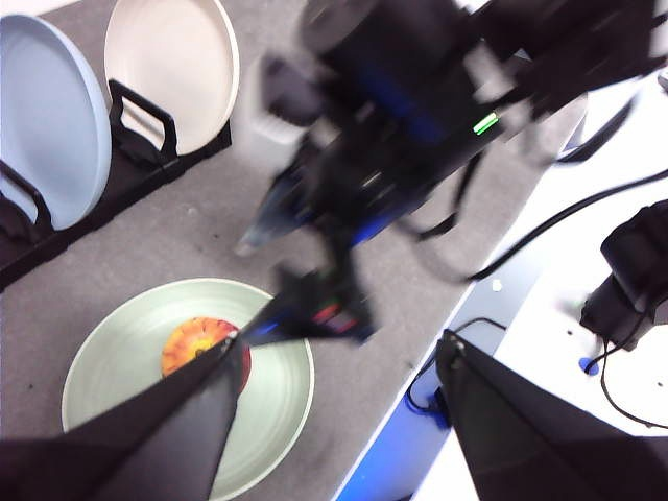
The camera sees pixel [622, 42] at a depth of 213 millimetres.
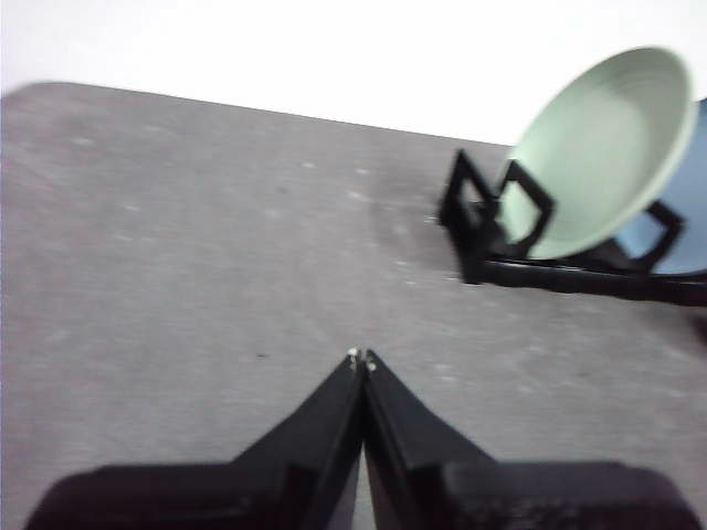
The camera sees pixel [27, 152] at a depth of 487 millimetres.
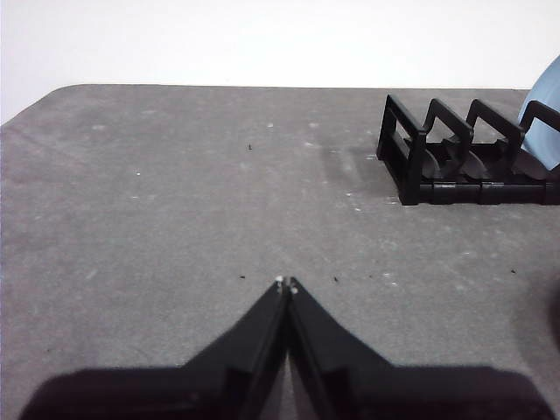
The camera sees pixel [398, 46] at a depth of 732 millimetres.
